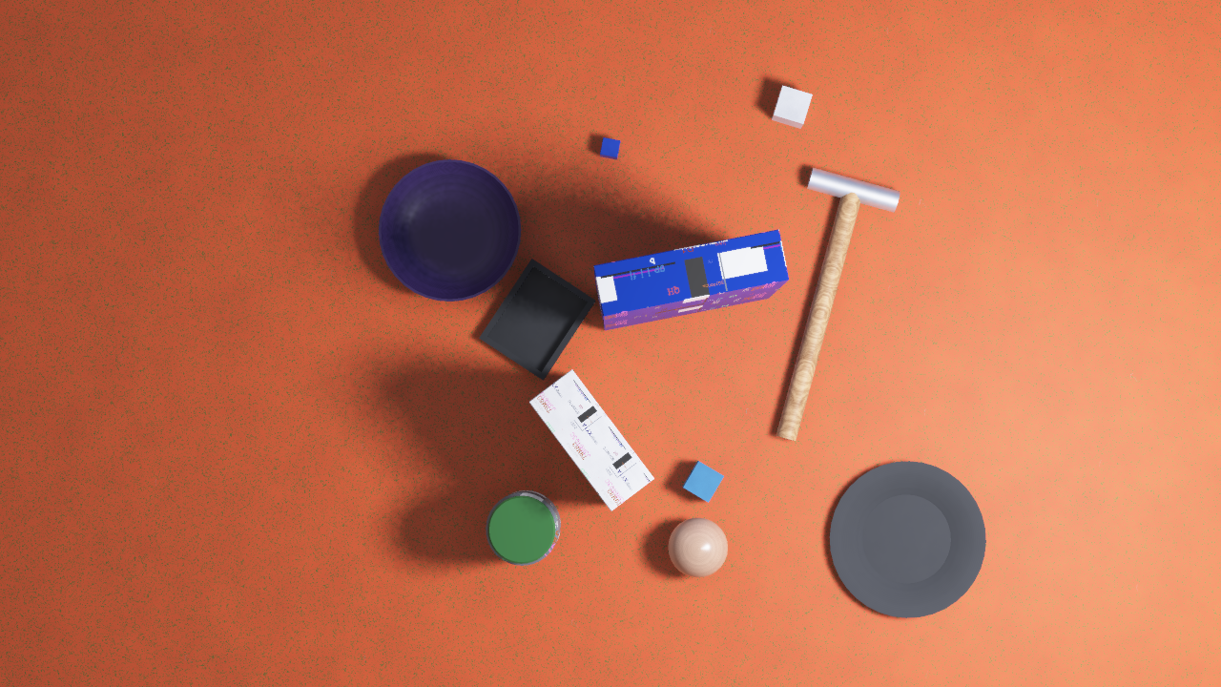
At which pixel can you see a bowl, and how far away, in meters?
[449, 230], 2.495 meters

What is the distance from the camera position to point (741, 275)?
219.7 centimetres

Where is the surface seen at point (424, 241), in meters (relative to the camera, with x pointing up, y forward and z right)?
(0.124, 2.494, -0.228)

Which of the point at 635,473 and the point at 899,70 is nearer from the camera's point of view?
the point at 635,473

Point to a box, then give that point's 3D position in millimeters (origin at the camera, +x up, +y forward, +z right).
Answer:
(691, 280), at (68, 2197, 87)

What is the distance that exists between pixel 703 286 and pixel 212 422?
0.67 meters

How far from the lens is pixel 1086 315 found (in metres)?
2.49

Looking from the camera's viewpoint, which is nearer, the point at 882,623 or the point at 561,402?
the point at 561,402

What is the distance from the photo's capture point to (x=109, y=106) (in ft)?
8.22

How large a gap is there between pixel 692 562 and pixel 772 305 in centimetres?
33.2

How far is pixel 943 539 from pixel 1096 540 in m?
0.19

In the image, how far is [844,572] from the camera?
246.5 cm

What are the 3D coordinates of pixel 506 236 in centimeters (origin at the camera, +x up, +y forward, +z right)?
(13.1, 248.1, -12.7)

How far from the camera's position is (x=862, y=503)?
2.47 meters

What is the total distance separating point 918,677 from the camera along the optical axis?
8.111 feet

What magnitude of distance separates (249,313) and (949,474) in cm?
87.6

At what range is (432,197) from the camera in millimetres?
2495

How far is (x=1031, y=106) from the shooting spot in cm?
250.4
